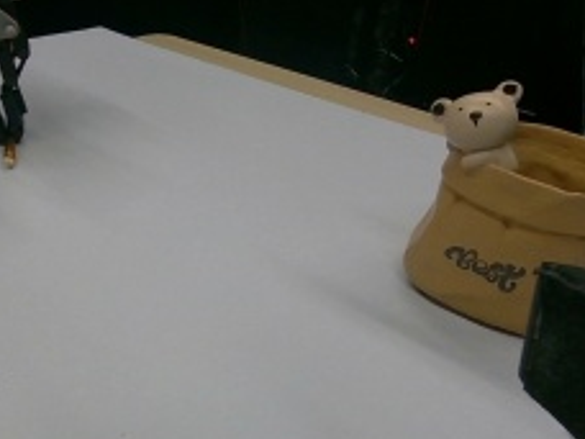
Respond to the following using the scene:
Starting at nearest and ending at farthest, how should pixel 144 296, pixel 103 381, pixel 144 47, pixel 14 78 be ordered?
pixel 103 381 < pixel 144 296 < pixel 14 78 < pixel 144 47

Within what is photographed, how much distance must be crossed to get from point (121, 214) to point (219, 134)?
0.452 feet

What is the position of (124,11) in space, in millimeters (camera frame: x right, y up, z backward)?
(-391, 483, -1271)

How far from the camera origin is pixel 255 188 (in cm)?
37.2

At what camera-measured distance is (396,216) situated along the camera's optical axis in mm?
355

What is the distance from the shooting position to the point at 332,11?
1776 mm

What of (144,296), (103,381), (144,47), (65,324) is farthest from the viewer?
(144,47)

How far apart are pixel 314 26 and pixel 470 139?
5.337 feet

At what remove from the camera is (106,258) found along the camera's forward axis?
0.948 feet

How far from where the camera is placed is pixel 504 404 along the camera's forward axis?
0.772 ft

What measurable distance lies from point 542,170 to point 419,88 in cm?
182.9

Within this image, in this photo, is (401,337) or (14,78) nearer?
(401,337)

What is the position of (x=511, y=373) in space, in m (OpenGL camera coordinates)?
(0.092, -0.066, -0.250)

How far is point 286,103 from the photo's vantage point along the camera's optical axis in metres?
0.512

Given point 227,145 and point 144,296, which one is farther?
point 227,145

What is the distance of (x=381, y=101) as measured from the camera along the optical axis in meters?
0.598

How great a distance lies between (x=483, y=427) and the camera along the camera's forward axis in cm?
22.4

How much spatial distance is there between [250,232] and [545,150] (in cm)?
15.4

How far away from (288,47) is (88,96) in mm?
1351

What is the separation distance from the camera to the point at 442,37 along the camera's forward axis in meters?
1.944

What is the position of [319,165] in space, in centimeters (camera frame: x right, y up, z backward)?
(1.8, 3.8, -40.8)

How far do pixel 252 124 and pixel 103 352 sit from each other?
10.78 inches

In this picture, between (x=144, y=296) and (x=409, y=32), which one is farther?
(x=409, y=32)
